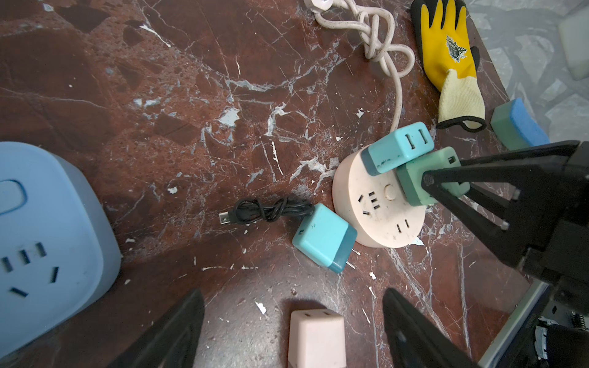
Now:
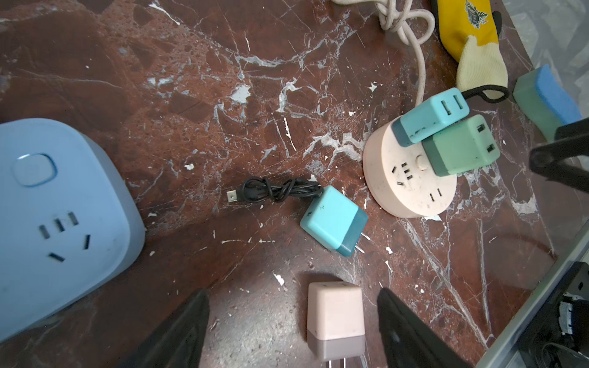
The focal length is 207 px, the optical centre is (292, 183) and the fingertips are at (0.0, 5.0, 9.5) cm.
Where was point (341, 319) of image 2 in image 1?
[322, 351]
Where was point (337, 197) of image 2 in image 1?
[328, 215]
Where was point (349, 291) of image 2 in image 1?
[331, 321]
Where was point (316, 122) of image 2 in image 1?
[303, 147]
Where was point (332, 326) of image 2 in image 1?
[313, 359]
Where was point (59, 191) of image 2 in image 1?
[29, 219]
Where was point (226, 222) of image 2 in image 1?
[208, 248]
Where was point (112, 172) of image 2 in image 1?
[89, 197]
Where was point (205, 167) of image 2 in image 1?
[189, 190]
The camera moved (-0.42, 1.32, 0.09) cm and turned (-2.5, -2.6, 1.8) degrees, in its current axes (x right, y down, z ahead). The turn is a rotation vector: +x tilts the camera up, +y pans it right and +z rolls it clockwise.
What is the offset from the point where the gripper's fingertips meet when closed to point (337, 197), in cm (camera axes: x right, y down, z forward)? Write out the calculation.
In image 1: (328, 215)
Lens distortion: small, but non-square pixels can throw off triangulation
Estimated depth ~ 17.5 cm
Right of the camera = (x - centre x) * depth / focal length = (337 - 292) * 17.5 / 207 = 3.8 cm
Down from the camera = (y - centre y) * depth / focal length = (197 - 183) * 17.5 / 207 = 1.2 cm
Offset = (right, down, depth) - fingertips = (3.8, 1.2, 17.5) - (0.0, 5.0, 9.5) = (3.8, -3.8, 8.0) cm
Between the fingers? no
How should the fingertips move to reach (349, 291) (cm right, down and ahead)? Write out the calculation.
In image 1: (331, 321)
Lens distortion: small
Corrected for the turn = (331, 321) rotated by (2.5, 2.6, -1.8) degrees = (344, 308)
Disparity in y = 308 - 291 = 17 px
Pixels from centre = 308 - 183 = 125 px
Depth = (focal length * move down - pixels from centre * move ahead) / disparity = (207 * 1.32 - 125 * 0.09) / 17 = (273.24 - 11.25) / 17 = 261.99 / 17 = 15.4 cm
Right of the camera ~ 4.3 cm
Down from the camera ~ 7.6 cm
Offset = (right, down, depth) - fingertips = (4.3, 7.6, 15.4) - (0.0, 5.0, 9.5) = (4.3, 2.6, 5.9) cm
Between the fingers? no
